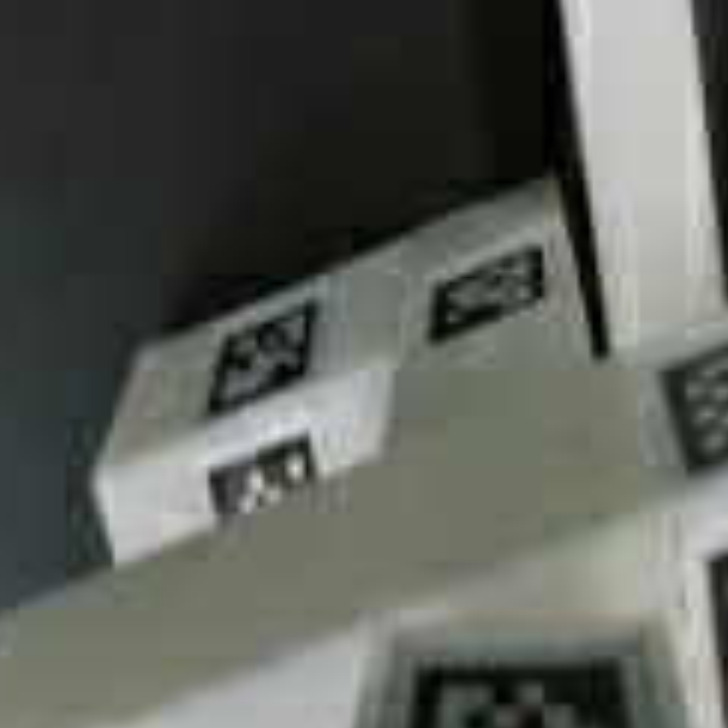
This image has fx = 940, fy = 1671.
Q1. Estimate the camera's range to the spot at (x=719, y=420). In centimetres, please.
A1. That's 10.8 centimetres.

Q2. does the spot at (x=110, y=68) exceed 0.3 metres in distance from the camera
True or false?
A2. false

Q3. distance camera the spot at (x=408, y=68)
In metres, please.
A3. 0.194 metres or so.

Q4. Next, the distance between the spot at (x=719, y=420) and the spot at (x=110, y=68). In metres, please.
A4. The distance is about 0.140 metres.

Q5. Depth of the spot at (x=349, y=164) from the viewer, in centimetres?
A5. I'd estimate 20.0 centimetres.

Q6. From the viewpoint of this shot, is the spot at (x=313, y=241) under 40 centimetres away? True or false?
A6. true

